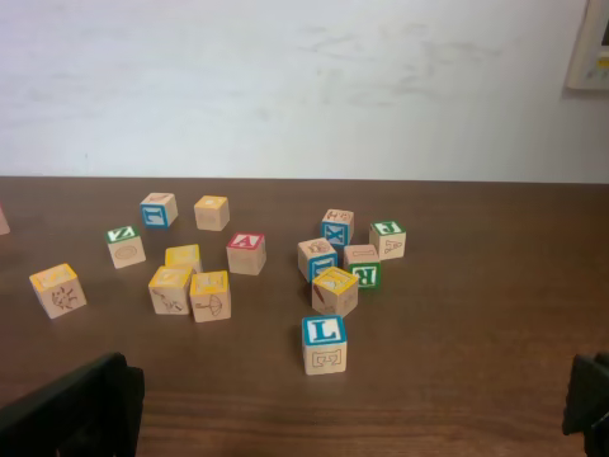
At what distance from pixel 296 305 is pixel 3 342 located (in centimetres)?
24.0

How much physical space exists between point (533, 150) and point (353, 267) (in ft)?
1.297

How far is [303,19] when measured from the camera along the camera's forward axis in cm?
52.7

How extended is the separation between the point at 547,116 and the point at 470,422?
1.576 ft

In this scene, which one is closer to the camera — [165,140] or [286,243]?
[286,243]

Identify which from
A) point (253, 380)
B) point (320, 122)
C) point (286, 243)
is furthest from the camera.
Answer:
point (320, 122)

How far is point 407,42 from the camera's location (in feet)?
1.744

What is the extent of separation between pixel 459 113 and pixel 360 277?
12.88 inches

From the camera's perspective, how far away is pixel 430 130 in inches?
23.10

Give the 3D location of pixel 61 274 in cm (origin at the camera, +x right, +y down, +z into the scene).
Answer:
(-21.3, 4.1, 37.6)

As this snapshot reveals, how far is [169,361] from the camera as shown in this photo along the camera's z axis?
1.067 feet

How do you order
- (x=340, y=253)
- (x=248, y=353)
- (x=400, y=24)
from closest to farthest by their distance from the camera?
(x=248, y=353)
(x=340, y=253)
(x=400, y=24)

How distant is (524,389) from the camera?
28.8 centimetres

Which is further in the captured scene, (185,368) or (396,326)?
(396,326)

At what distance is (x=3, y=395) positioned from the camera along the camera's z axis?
0.994 ft

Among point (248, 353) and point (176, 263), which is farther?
point (176, 263)

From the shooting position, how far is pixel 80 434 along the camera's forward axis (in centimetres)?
7.2

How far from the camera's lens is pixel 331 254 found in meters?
0.397

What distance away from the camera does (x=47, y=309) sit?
368mm

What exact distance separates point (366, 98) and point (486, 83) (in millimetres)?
167

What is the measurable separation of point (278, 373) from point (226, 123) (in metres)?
0.400

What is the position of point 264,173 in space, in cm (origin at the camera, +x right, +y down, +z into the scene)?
(-6.0, -8.4, 63.6)

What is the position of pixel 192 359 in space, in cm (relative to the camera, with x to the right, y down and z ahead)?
(-8.6, 10.2, 32.6)
